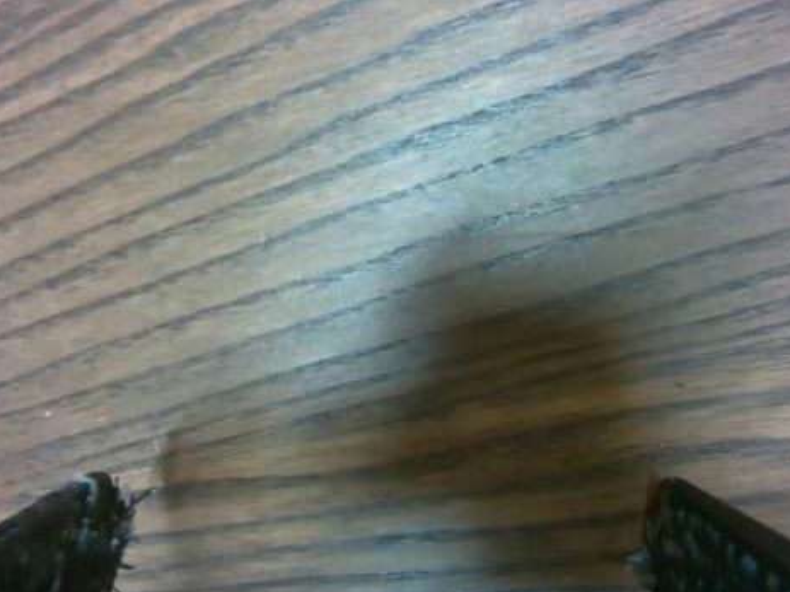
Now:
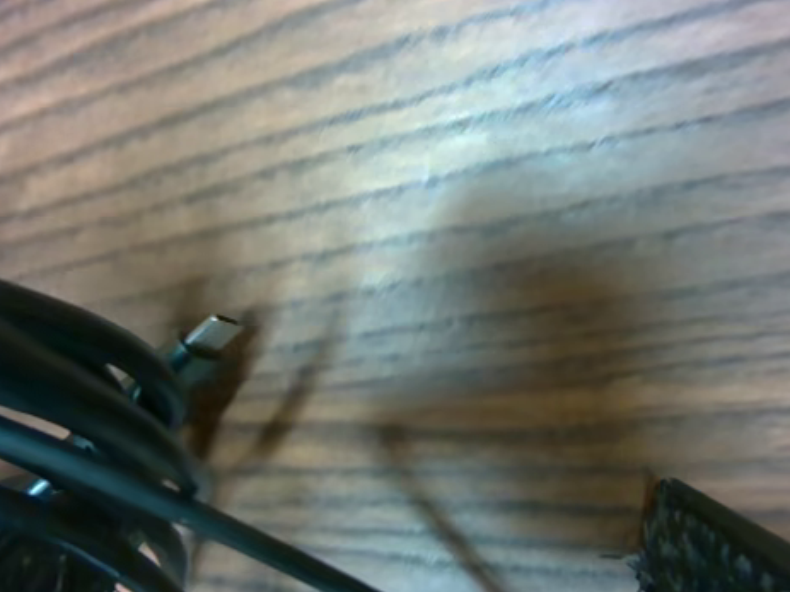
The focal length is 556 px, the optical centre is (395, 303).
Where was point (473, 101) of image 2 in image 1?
[295, 166]
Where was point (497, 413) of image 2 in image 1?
[354, 450]
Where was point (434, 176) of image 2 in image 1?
[269, 237]
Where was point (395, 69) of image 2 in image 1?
[224, 144]
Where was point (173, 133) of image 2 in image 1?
[31, 223]
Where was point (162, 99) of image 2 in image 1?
[19, 193]
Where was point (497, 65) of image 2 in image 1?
[312, 132]
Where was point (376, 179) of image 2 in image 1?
[218, 246]
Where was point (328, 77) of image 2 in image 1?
[166, 158]
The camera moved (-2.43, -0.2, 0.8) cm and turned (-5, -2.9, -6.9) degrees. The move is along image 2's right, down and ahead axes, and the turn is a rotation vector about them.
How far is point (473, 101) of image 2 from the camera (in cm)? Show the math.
Same point in image 1: (295, 166)
Lens distortion: small
Corrected for the turn = (295, 166) rotated by (5, 2.9, 6.9) degrees = (342, 105)
Parallax in x = 342 − 473 = -131 px
Pixels from centre = 342 − 395 = -53 px
Depth = (focal length × move right − pixels from centre × move ahead) / parallax = (556 × (-2.43) − (-53) × 0.8) / (-131) = (-1351.08 − (-42.4)) / (-131) = -1308.68 / (-131) = 10.0 cm
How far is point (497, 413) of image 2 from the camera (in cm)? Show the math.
Same point in image 1: (354, 450)
Lens distortion: small
Corrected for the turn = (354, 450) rotated by (5, 2.9, 6.9) degrees = (369, 395)
Parallax in x = 369 − 497 = -128 px
Pixels from centre = 369 − 395 = -26 px
Depth = (focal length × move right − pixels from centre × move ahead) / parallax = (556 × (-2.43) − (-26) × 0.8) / (-128) = (-1351.08 − (-20.8)) / (-128) = -1330.28 / (-128) = 10.4 cm
